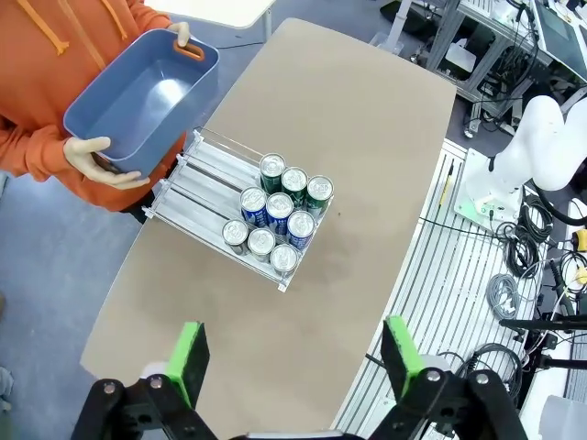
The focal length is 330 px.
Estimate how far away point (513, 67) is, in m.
1.718
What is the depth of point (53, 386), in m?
1.343
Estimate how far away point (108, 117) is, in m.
0.565
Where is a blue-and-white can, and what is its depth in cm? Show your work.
Pixel: (280, 205)
Edges: (267, 214), (290, 214)
Size in the image = 290 - 267 = 23 px
Actual size ≈ 4.3 cm
Depth = focal length × actual size / size in the image = 330 × 4.3 / 23 = 61.7 cm
